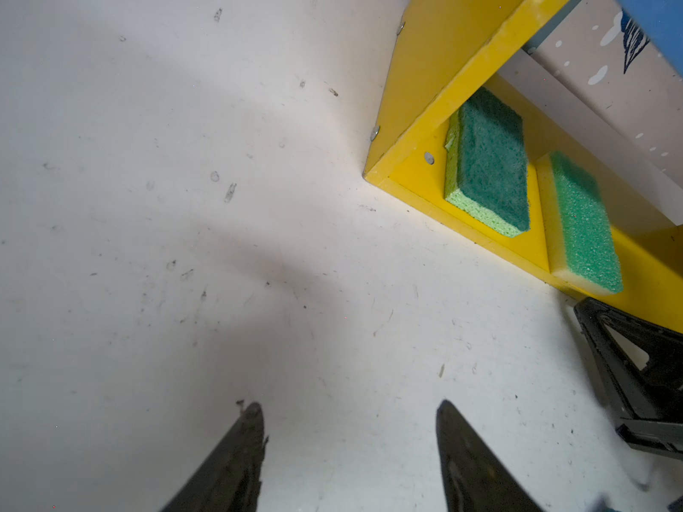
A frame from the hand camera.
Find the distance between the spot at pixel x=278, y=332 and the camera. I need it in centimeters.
14.4cm

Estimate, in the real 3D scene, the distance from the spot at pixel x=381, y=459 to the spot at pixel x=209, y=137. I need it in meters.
0.183m

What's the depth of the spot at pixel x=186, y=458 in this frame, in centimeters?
11.6cm

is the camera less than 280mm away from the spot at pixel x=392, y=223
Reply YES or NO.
YES

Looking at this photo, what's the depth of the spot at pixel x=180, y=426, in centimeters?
11.8cm

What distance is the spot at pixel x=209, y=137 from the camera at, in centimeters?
15.7cm

